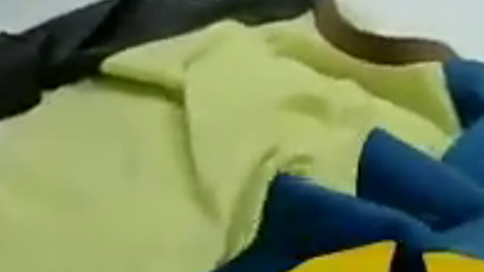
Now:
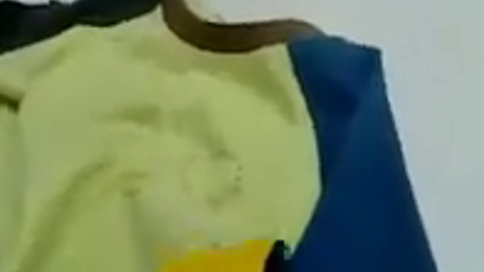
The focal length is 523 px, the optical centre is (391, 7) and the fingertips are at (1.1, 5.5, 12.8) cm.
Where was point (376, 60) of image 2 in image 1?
out of view
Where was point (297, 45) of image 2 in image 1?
[446, 62]
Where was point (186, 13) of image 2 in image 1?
[339, 21]
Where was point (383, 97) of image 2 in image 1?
out of view
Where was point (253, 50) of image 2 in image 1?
[407, 64]
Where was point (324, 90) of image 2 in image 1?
[475, 109]
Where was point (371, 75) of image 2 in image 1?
out of view
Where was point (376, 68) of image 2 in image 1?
out of view
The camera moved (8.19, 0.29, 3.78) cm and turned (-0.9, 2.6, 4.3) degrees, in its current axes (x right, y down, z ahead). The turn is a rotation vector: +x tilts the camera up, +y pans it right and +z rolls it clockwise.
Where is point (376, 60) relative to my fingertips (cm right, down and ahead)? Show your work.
In image 1: out of view, so can't triangulate
Depth by eye ≈ 31.4 cm
Right of the camera = (x - centre x) · depth / focal length = (376 - 391) · 31.4 / 523 = -0.9 cm
Down from the camera = (y - centre y) · depth / focal length = (60 - 7) · 31.4 / 523 = 3.2 cm
Offset = (right, down, depth) - fingertips = (-0.9, 3.2, 31.4) - (1.1, 5.5, 12.8) = (-2.0, -2.3, 18.6) cm
Between the fingers? no
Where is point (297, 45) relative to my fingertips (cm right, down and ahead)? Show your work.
In image 1: (446, 62)
Lens distortion: small
With the camera's turn undone = (446, 62) rotated by (0.9, -2.6, -4.3) degrees = (426, 50)
Shift in x = 426 - 297 = 129 px
Pixels from centre = 426 - 391 = 35 px
Depth = (focal length · move right - pixels from centre · move ahead) / shift = (523 · 8.19 - 35 · 3.78) / 129 = (4283.37 - 132.3) / 129 = 4151.07 / 129 = 32.2 cm
Right of the camera = (x - centre x) · depth / focal length = (297 - 391) · 32.2 / 523 = -5.8 cm
Down from the camera = (y - centre y) · depth / focal length = (45 - 7) · 32.2 / 523 = 2.3 cm
Offset = (right, down, depth) - fingertips = (-5.8, 2.3, 32.2) - (1.1, 5.5, 12.8) = (-6.9, -3.2, 19.4) cm
Between the fingers? no
